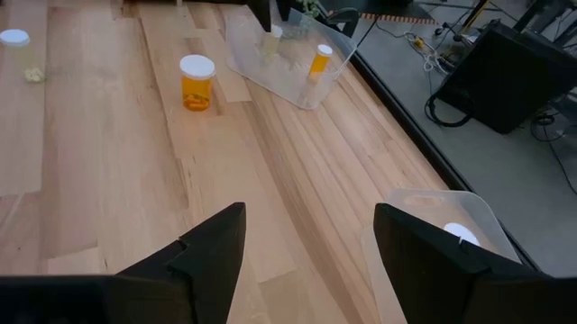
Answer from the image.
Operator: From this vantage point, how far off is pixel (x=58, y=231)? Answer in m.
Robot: 0.282
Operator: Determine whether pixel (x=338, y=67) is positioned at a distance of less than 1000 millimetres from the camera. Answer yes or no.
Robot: yes
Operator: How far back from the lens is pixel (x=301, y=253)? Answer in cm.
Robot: 33.4
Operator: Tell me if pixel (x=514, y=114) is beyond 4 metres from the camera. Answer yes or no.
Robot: no
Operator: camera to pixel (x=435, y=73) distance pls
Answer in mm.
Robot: 2454
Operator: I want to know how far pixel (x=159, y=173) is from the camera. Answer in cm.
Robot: 34.8
